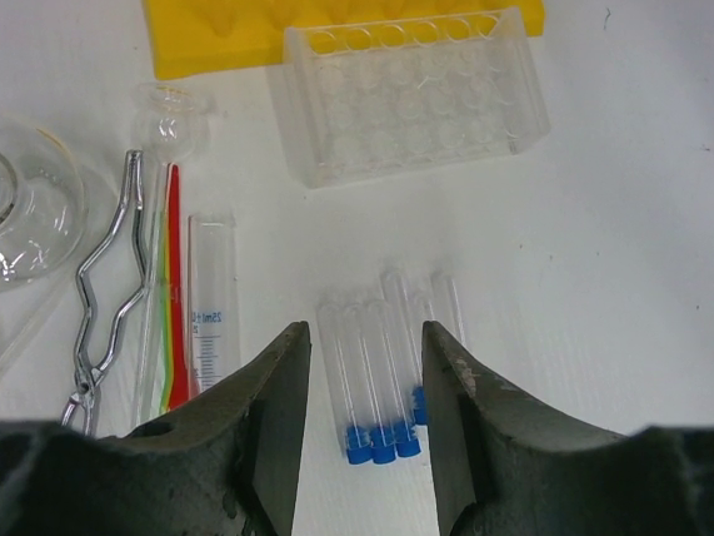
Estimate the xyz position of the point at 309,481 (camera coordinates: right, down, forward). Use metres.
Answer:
(-0.025, 0.111, 0.254)

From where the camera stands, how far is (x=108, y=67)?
0.262m

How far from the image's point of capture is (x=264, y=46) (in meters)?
0.265

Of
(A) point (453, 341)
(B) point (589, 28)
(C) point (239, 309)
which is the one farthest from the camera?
(B) point (589, 28)

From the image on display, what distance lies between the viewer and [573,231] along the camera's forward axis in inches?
11.75

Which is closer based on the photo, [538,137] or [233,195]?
[233,195]

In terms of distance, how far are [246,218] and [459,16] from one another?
0.170 metres

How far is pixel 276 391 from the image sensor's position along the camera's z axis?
9.5 cm

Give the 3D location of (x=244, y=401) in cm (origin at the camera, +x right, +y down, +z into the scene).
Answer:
(-2.0, 2.4, 8.8)

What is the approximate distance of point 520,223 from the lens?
29.3 centimetres

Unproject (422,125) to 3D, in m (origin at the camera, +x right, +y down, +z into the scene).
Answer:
(0.039, -0.084, 0.287)

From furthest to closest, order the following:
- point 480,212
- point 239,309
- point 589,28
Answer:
point 589,28, point 480,212, point 239,309

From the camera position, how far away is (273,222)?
0.267 m

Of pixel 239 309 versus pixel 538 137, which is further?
pixel 538 137

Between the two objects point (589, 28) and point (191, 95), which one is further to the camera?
point (589, 28)

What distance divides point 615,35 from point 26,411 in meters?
0.411

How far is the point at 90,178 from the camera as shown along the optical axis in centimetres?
25.4

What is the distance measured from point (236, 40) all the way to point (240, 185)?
0.078m

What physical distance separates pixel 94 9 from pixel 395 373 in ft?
0.838

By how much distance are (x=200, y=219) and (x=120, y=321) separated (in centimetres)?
6.5

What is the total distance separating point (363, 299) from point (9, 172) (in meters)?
0.169

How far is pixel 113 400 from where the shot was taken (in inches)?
9.56

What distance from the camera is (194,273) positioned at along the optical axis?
255 mm
